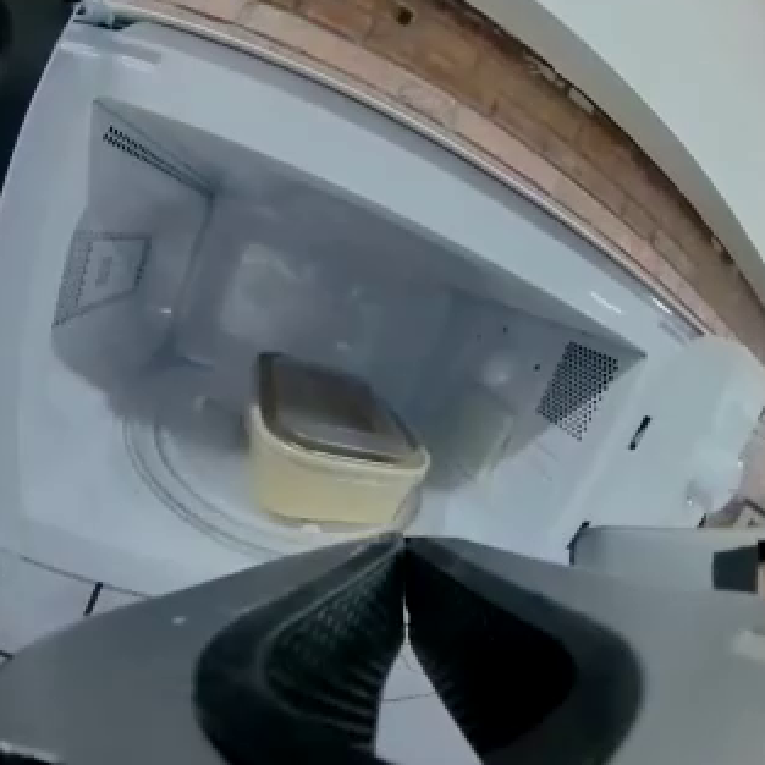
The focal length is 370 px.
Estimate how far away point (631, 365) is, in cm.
19.5
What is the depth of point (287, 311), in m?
0.393
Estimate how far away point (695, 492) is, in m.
0.187
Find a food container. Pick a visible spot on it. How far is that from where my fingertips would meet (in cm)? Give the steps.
Where the fingertips would meet: at (415, 525), depth: about 11.0 cm
Food container: at (333, 455), depth: about 19.8 cm
Ahead = object depth - fingertip depth = 19.8 - 11.0 = 8.8 cm
Right of the fingertips: about -3.9 cm
Down from the fingertips: about 0.2 cm
Total distance = sqrt(ahead^2 + right^2 + down^2) = sqrt(8.8^2 + (-3.9)^2 + 0.2^2) = 9.6 cm
